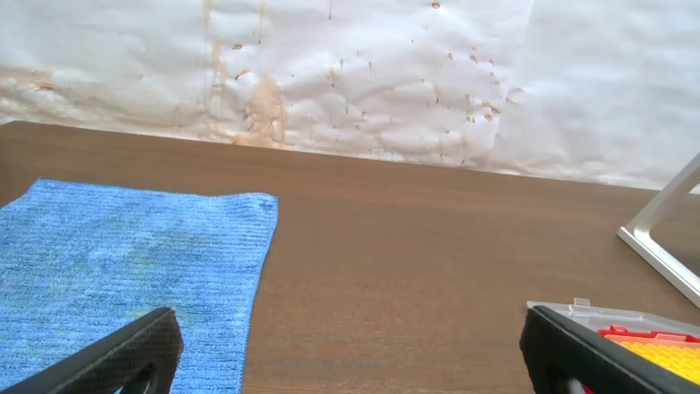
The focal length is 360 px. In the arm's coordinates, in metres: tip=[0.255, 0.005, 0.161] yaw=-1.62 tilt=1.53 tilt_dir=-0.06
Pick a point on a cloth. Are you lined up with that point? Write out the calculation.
Cloth: pixel (115, 252)
Where the gripper would land, going straight down: below the picture
Error right in the picture ≈ -0.220 m
Error up in the picture ≈ 0.199 m
Picture right, in the arm's axes = (cos(yaw), sin(yaw)) = (cos(-1.62), sin(-1.62)) = (-0.049, -0.999)
Picture up, in the arm's axes = (-sin(yaw), cos(yaw)) = (0.999, -0.049)
Move = error right × picture right + error up × picture up = -0.220 × (-0.049, -0.999) + 0.199 × (0.999, -0.049) = (0.210, 0.210) m
Target = tip + move = (0.255, 0.005) + (0.210, 0.210) = (0.465, 0.215) m
Distance to move = √(0.210² + 0.210²) = 0.297 m
Lined up (within 0.02 m)? 0.297 ≥ 0.02, so no
